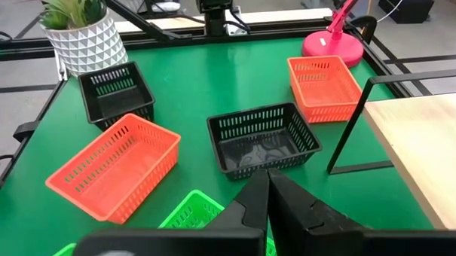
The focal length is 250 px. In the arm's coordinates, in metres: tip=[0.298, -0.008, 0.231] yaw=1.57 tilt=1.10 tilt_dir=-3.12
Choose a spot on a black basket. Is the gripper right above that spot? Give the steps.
Black basket: pixel (264, 138)
Going straight down, the gripper lands: below the image
Error right in the image ≈ 0.016 m
Error up in the image ≈ 0.228 m
Image right, in the arm's axes = (cos(yaw), sin(yaw)) = (cos(1.57), sin(1.57)) = (0.001, 1.000)
Image up, in the arm's axes = (-sin(yaw), cos(yaw)) = (-1.000, 0.001)
Move = error right × image right + error up × image up = 0.016 × (0.001, 1.000) + 0.228 × (-1.000, 0.001) = (-0.228, 0.016) m
Target = tip + move = (0.298, -0.008) + (-0.228, 0.016) = (0.070, 0.008) m
Length of the move = √((-0.228)² + 0.016²) = 0.229 m
Lined up (within 0.02 m)? 0.229 ≥ 0.02, so no
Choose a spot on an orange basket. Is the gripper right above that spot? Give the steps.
Orange basket: pixel (106, 180)
Going straight down, the gripper lands: below the image
Error right in the image ≈ -0.227 m
Error up in the image ≈ 0.142 m
Image right, in the arm's axes = (cos(yaw), sin(yaw)) = (cos(1.57), sin(1.57)) = (0.001, 1.000)
Image up, in the arm's axes = (-sin(yaw), cos(yaw)) = (-1.000, 0.001)
Move = error right × image right + error up × image up = -0.227 × (0.001, 1.000) + 0.142 × (-1.000, 0.001) = (-0.142, -0.227) m
Target = tip + move = (0.298, -0.008) + (-0.142, -0.227) = (0.156, -0.235) m
Length of the move = √((-0.142)² + (-0.227)²) = 0.268 m
Lined up (within 0.02 m)? 0.268 ≥ 0.02, so no
